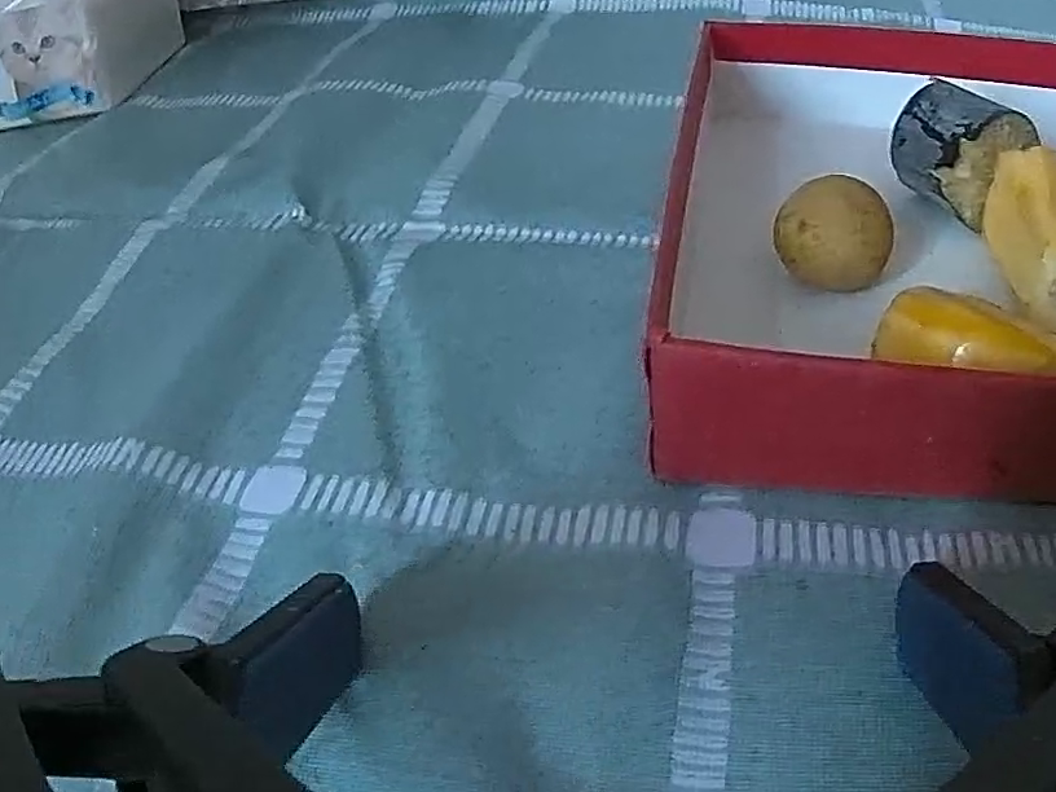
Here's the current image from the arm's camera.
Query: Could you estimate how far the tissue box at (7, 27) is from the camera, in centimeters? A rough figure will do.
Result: Roughly 33 cm
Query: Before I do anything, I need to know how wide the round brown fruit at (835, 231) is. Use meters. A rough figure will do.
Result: Roughly 0.03 m
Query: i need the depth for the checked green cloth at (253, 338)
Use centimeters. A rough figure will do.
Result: Roughly 23 cm
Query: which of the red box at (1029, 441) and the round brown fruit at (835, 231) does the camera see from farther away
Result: The round brown fruit
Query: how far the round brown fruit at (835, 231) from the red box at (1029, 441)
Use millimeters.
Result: Roughly 77 mm
